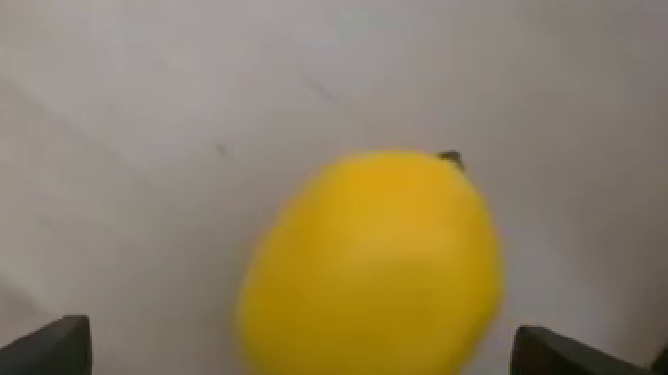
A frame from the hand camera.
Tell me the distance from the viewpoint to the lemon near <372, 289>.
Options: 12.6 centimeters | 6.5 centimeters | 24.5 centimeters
12.6 centimeters

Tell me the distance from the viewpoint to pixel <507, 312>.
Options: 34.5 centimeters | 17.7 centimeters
17.7 centimeters

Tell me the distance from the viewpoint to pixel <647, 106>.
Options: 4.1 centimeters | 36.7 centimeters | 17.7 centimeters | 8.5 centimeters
17.7 centimeters

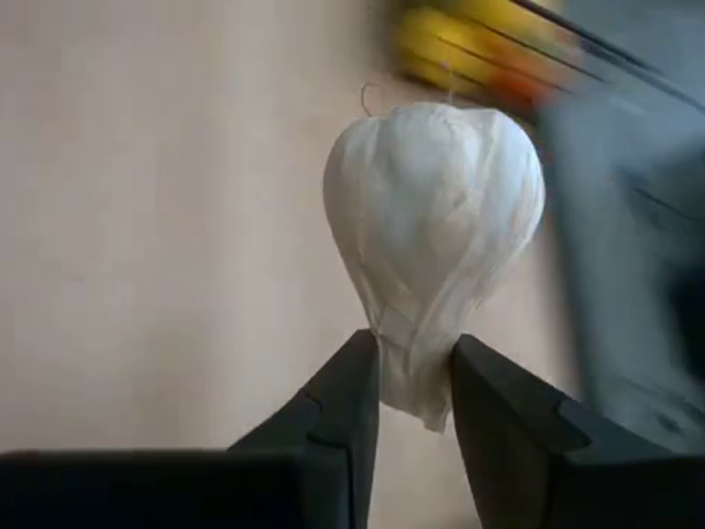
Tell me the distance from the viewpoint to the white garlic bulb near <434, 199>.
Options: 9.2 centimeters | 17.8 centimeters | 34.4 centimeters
9.2 centimeters

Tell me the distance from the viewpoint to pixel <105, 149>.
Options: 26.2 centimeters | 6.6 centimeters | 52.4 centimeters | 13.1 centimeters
26.2 centimeters

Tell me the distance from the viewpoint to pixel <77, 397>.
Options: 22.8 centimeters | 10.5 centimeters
22.8 centimeters

